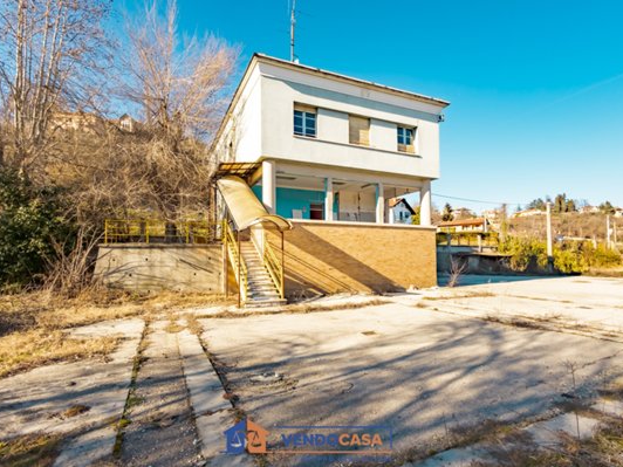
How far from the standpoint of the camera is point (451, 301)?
11.7 meters

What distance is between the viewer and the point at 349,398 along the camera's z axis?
369cm

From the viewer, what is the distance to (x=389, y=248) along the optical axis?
14.3m

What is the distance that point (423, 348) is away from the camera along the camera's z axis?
5.82m

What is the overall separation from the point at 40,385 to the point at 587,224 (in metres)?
85.7

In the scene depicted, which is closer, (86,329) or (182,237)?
(86,329)

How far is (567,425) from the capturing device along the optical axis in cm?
312

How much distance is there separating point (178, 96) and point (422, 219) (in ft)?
45.9

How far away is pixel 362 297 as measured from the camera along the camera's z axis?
12.3 metres

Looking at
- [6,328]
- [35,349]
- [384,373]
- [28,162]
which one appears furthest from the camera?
[28,162]

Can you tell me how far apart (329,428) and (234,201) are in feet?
33.0

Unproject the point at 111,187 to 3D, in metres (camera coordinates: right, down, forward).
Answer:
(-8.48, -1.95, 13.42)

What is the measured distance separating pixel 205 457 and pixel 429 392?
2.64 m

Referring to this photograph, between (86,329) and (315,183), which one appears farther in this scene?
(315,183)

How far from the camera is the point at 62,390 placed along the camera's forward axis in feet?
12.6

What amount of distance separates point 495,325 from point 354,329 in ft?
11.1

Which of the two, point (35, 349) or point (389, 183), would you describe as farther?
point (389, 183)

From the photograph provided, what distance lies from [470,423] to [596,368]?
10.2ft

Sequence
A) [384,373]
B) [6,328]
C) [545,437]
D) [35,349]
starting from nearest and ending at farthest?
[545,437], [384,373], [35,349], [6,328]

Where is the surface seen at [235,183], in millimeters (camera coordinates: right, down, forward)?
(-3299, -2200, 13860)

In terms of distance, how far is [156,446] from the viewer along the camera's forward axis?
2691 mm

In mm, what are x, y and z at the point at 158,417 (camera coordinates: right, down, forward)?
(-1540, 1848, 3191)

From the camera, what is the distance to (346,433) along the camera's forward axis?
2.95 m
